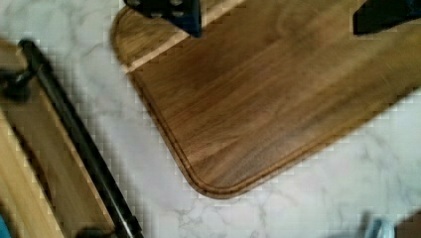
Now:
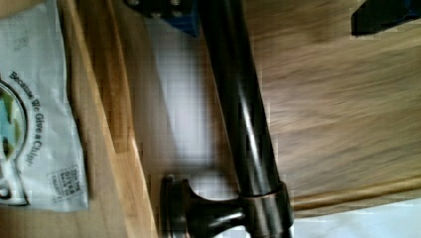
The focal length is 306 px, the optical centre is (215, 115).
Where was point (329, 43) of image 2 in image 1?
[220, 101]
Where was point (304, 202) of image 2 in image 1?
[238, 187]
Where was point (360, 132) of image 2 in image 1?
[253, 139]
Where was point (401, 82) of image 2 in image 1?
[263, 107]
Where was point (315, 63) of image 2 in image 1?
[217, 113]
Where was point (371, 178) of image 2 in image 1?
[269, 161]
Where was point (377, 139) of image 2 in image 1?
[263, 139]
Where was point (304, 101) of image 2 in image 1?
[218, 134]
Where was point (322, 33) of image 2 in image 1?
[215, 97]
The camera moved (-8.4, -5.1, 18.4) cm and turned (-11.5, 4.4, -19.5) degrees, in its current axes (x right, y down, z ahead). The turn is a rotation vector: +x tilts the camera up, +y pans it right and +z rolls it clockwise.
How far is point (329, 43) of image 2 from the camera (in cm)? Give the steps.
In image 1: (220, 101)
Lens distortion: small
With the camera's turn undone = (220, 101) rotated by (11.5, -4.4, 19.5) degrees = (212, 38)
Parallax in x = 212 − 329 = -117 px
Pixels from centre = 212 − 215 = -3 px
Depth = (focal length × move right − pixels from centre × move ahead) / parallax = (306 × (-8.4) − (-3) × 18.4) / (-117) = (-2570.4 − (-55.2)) / (-117) = -2515.2 / (-117) = 21.5 cm
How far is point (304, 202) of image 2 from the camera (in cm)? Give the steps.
In image 1: (238, 187)
Lens distortion: small
With the camera's turn undone = (238, 187) rotated by (11.5, -4.4, 19.5) degrees = (200, 125)
Parallax in x = 200 − 304 = -104 px
Pixels from centre = 200 − 215 = -15 px
Depth = (focal length × move right − pixels from centre × move ahead) / parallax = (306 × (-8.4) − (-15) × 18.4) / (-104) = (-2570.4 − (-276)) / (-104) = -2294.4 / (-104) = 22.1 cm
